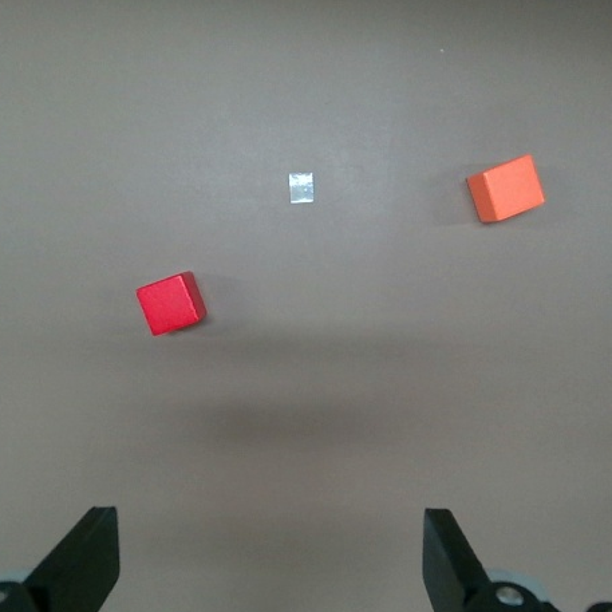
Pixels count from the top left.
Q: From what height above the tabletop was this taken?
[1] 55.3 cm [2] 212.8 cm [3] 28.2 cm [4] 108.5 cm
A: 1
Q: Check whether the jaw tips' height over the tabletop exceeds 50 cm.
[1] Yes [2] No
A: 2
